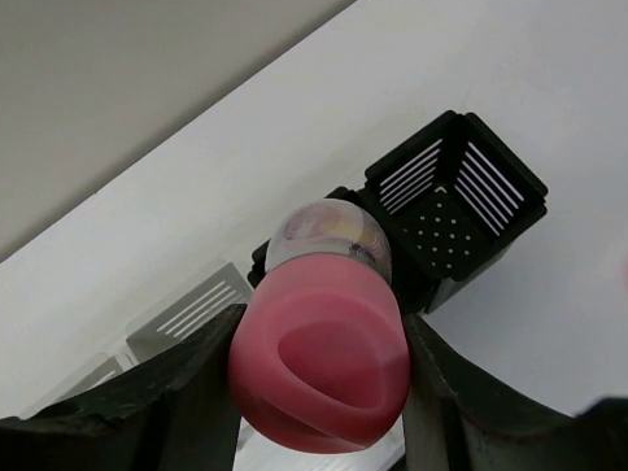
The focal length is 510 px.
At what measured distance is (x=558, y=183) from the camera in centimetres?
39.4

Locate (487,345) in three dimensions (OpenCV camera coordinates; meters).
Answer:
(0.127, 0.081, 0.362)

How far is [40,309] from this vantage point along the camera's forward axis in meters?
0.421

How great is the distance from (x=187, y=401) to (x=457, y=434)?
4.7cm

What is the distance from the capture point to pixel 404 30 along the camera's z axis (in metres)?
0.461

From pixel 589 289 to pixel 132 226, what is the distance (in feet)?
1.197

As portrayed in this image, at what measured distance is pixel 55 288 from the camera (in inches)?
16.72

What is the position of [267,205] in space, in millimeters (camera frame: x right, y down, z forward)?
(-37, -24, 423)

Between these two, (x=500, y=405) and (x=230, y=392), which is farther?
(x=230, y=392)

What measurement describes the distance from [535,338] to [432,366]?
0.986 feet

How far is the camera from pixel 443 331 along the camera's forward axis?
370 mm

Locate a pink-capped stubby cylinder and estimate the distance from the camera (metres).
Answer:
(318, 365), 0.113 metres

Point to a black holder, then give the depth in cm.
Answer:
(454, 203), 39.3 cm

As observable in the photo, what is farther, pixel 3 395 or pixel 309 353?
pixel 3 395

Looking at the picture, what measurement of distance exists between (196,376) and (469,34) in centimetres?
43.9

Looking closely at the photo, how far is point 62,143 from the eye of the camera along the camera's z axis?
1.292 ft

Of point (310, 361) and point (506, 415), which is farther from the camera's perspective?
point (310, 361)

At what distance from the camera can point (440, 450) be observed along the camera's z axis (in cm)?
7.8

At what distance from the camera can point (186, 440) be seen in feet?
0.291
